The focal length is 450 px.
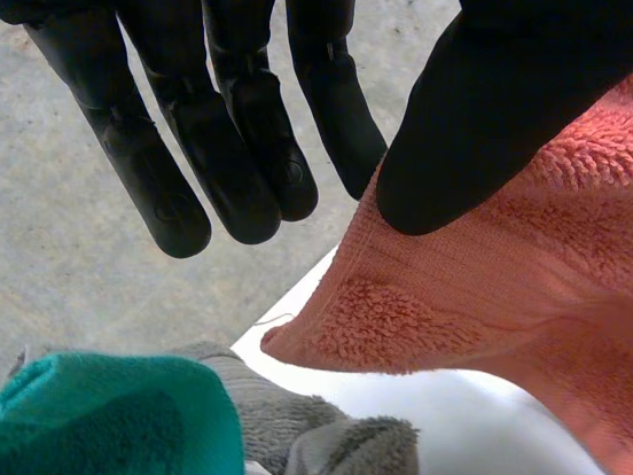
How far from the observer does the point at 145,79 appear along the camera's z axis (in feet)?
1.632

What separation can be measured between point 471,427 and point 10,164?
1.665 feet

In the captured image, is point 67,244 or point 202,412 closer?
point 202,412

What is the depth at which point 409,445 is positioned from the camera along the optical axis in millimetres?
190

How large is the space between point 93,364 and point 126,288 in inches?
18.69

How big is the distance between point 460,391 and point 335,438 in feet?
0.340

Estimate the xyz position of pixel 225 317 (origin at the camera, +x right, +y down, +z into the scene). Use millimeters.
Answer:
(-116, 102, 570)

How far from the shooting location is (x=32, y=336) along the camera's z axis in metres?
0.506

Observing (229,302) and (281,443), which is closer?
(281,443)

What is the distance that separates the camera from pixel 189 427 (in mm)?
135

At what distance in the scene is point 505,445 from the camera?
229 millimetres

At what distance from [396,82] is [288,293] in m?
0.307

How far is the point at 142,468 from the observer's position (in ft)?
0.426

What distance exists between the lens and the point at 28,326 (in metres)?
0.503

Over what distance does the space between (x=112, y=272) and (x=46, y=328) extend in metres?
0.099

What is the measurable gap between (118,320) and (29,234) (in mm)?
139

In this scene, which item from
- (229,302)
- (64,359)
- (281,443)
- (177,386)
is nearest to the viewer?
(64,359)

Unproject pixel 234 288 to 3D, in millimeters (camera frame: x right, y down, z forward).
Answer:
(-104, 65, 568)

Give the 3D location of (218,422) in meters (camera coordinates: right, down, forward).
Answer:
(-0.030, 0.057, 0.135)

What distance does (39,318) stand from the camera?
50.6 centimetres

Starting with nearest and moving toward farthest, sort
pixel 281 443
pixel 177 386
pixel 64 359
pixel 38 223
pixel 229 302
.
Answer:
1. pixel 64 359
2. pixel 177 386
3. pixel 281 443
4. pixel 38 223
5. pixel 229 302

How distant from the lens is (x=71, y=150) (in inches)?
19.28

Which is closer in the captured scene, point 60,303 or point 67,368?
point 67,368
